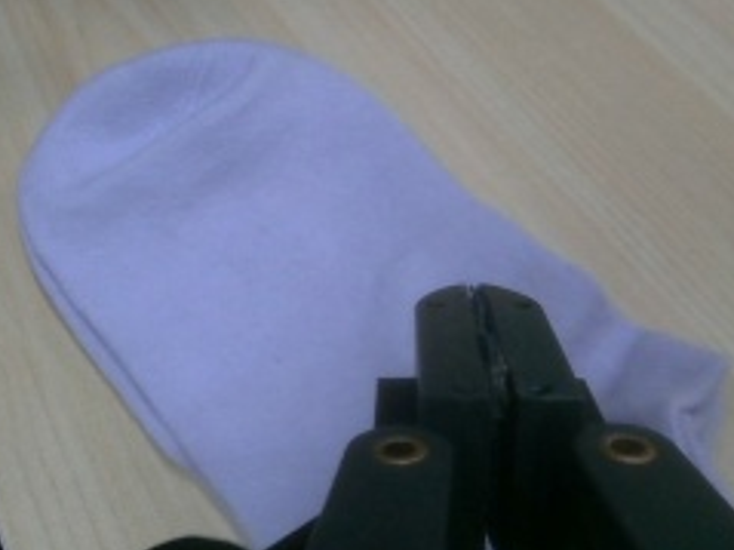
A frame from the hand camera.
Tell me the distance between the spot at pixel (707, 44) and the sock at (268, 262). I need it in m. About 0.134 m.
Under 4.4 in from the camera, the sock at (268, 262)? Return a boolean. False
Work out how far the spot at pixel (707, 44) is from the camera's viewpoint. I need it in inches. About 7.1 in.
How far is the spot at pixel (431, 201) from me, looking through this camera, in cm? About 15.9 cm.
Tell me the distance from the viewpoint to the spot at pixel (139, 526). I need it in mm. About 127 mm.
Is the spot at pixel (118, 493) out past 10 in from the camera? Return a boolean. False
